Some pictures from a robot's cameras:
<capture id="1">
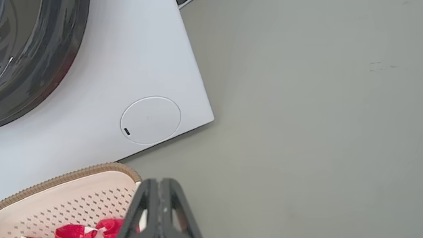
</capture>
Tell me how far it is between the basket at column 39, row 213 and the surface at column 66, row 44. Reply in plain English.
0.267 m

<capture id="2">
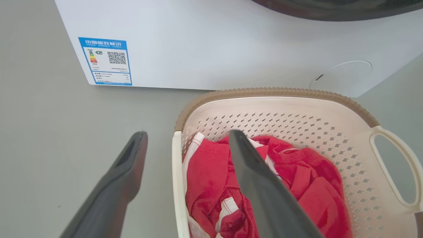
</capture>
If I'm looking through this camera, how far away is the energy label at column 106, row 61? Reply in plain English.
0.311 m.

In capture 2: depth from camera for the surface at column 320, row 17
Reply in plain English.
About 0.240 m.

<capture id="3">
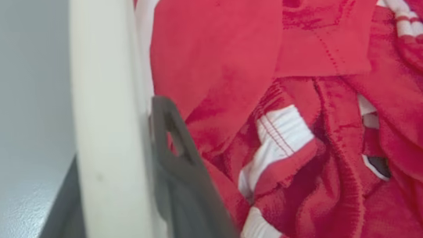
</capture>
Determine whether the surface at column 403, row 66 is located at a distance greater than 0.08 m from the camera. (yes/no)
yes

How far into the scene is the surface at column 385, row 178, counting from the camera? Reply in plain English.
Estimated at 0.219 m.

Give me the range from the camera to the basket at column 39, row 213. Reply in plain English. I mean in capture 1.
The camera is 0.482 m from the basket at column 39, row 213.

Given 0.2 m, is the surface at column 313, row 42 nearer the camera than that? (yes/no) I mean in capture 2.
no

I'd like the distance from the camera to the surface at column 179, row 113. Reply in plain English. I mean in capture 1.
0.561 m or so.

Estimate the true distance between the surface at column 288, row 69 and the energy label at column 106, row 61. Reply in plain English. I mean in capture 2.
It comes to 0.295 m.

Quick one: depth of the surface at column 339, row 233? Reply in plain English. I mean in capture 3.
Maybe 0.192 m.

